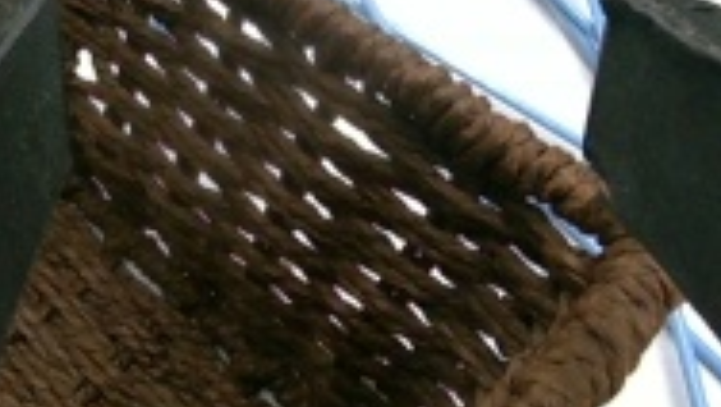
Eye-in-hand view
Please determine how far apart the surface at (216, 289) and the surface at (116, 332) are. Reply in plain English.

About 1.2 inches, straight-line.

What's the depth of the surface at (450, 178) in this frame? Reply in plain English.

5.7 inches or so.

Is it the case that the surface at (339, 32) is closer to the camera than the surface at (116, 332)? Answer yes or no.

yes

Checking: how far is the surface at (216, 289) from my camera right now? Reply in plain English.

Estimated at 8.6 inches.

